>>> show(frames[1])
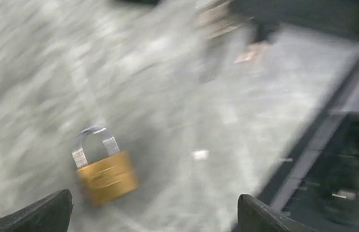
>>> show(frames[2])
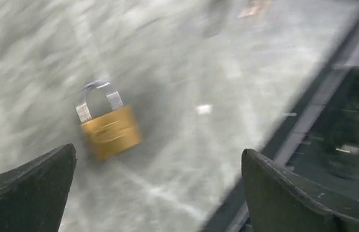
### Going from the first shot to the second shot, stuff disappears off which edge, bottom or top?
Top

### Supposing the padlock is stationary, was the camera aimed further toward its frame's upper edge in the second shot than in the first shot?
No

